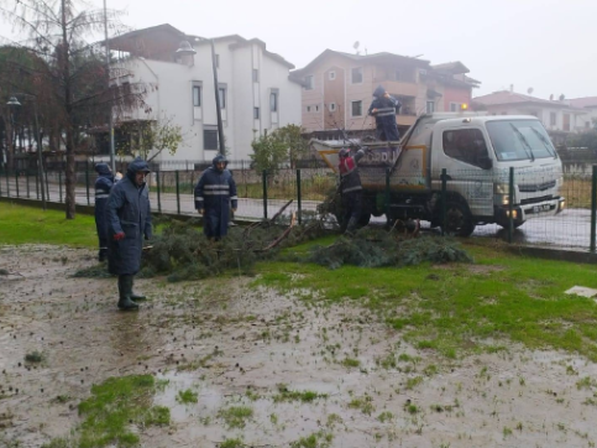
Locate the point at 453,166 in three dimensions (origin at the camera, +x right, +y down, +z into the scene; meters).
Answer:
(2.96, -1.10, 12.87)

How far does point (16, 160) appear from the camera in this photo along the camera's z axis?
179ft

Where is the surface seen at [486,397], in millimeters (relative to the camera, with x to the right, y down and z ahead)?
(1418, 1310, 5060)

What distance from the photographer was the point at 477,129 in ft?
41.3

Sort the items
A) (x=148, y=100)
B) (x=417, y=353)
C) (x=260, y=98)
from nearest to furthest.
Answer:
(x=417, y=353) → (x=148, y=100) → (x=260, y=98)

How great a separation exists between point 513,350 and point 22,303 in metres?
6.50

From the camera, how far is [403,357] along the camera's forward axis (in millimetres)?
6059

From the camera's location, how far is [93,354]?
6719 millimetres

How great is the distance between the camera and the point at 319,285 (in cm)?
952

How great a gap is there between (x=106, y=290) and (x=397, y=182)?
647 cm

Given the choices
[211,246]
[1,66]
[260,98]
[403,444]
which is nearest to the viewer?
[403,444]

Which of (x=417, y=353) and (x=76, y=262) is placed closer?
(x=417, y=353)

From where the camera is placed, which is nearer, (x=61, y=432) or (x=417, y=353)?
(x=61, y=432)

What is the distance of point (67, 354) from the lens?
6.77 m

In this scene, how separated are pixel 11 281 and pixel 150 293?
110 inches

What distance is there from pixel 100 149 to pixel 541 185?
3726cm

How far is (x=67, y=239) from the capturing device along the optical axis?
644 inches

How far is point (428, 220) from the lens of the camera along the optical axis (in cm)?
1371

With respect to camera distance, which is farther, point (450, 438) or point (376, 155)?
point (376, 155)

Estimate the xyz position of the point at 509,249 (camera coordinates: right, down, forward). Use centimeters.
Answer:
(362, 43, 1146)

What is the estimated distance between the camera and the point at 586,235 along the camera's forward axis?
11.6 m

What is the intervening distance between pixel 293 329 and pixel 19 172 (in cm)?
2687

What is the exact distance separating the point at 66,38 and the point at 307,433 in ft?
55.2
